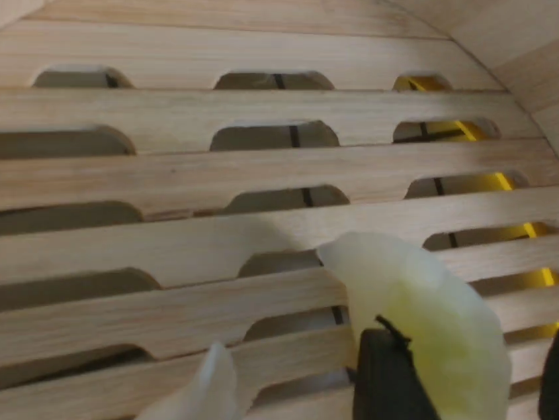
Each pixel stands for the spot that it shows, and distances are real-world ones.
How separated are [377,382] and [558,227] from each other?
4.02 inches

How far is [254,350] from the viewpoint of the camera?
0.413ft

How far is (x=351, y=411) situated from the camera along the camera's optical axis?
0.127 metres

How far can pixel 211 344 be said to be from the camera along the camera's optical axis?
12.0 cm

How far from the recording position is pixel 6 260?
104 millimetres

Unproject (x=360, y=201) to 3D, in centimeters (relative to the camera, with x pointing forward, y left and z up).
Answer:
(14.5, -1.9, 0.2)

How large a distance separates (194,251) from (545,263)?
0.331 ft

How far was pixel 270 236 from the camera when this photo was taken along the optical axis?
131 millimetres

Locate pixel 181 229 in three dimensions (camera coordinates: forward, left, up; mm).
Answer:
(122, 20, -4)

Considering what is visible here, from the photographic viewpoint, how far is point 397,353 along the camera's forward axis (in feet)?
0.340

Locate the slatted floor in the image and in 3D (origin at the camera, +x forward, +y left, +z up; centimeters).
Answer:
(147, 242), at (11.8, 2.6, -0.6)

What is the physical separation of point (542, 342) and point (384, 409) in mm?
92

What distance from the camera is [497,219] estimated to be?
164 millimetres

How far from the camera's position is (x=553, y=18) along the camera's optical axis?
0.146 m

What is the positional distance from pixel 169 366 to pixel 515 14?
11.6cm

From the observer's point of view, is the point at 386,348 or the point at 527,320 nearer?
the point at 386,348

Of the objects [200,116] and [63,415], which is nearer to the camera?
[63,415]

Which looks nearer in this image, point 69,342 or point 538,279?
point 69,342
